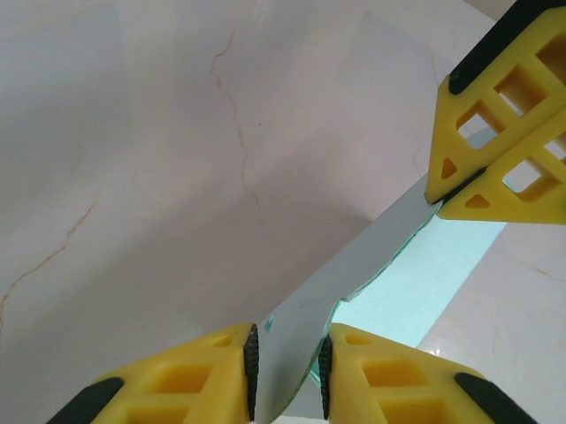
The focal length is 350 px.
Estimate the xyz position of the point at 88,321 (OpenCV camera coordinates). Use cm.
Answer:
(-10.6, 6.0, 18.8)

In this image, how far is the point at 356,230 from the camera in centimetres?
26.9

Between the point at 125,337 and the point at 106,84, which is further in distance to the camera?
the point at 106,84

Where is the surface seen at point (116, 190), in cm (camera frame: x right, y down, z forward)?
(-11.1, -1.4, 23.1)

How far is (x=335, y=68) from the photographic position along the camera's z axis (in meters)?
0.370

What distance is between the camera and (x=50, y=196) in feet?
0.710

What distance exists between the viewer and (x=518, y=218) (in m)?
0.096

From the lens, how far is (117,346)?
185mm

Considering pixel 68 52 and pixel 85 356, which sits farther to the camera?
pixel 68 52

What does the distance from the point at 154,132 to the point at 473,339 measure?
11.05 inches

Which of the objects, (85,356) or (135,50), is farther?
(135,50)

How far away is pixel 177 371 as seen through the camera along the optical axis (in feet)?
0.234

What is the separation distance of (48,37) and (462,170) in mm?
331

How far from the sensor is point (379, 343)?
0.077 m

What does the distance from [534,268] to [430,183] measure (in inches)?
10.51

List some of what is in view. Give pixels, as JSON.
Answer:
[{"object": "paper", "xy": [371, 256]}]

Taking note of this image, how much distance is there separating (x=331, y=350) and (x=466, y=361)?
213 mm

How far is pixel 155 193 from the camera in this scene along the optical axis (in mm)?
238
